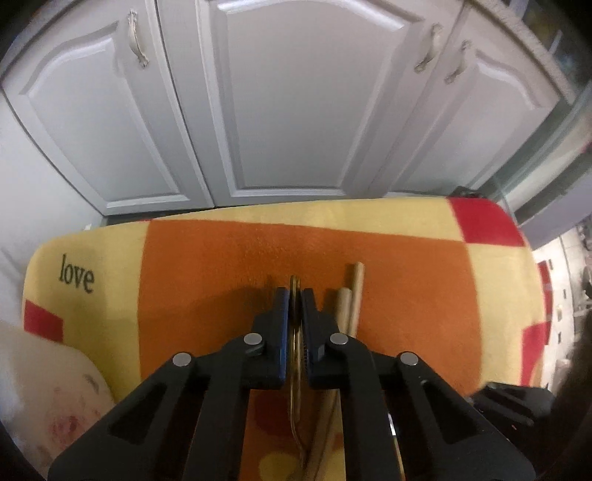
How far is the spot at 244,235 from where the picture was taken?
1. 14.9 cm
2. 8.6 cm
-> 1. 14.9 cm
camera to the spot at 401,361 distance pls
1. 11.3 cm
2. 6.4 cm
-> 2. 6.4 cm
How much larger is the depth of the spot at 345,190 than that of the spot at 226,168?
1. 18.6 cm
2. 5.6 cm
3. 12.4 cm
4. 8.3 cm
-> 3. 12.4 cm
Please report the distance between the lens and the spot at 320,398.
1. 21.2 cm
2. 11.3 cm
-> 2. 11.3 cm
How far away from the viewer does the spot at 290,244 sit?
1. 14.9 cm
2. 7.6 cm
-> 1. 14.9 cm
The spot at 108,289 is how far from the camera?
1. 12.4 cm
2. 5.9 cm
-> 1. 12.4 cm
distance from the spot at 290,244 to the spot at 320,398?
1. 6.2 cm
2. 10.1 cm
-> 2. 10.1 cm
